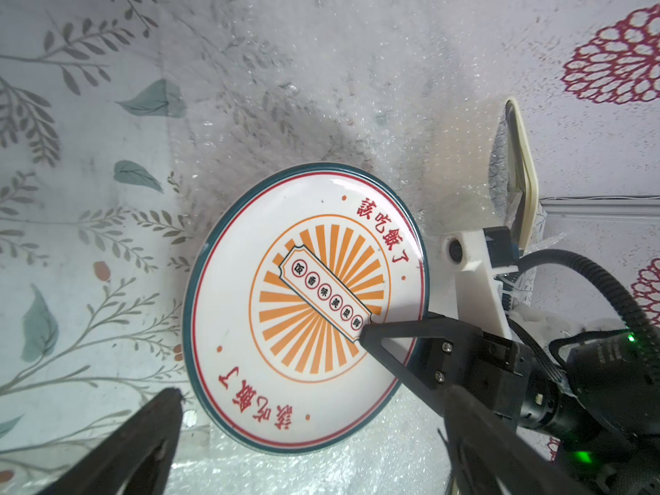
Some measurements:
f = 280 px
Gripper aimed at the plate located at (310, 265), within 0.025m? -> Yes.
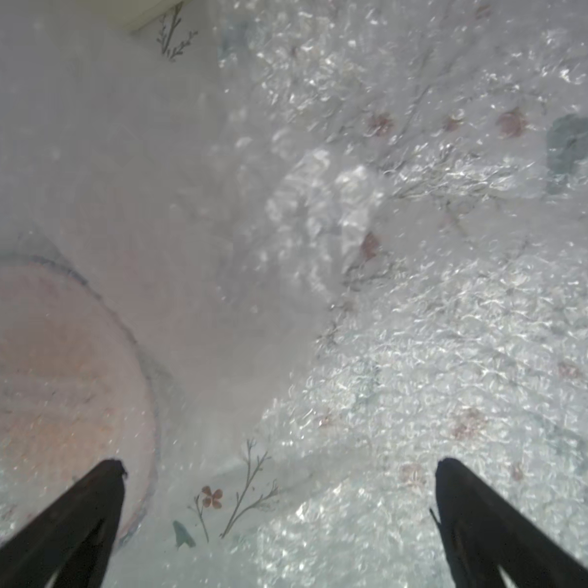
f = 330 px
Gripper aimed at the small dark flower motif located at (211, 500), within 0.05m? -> No.
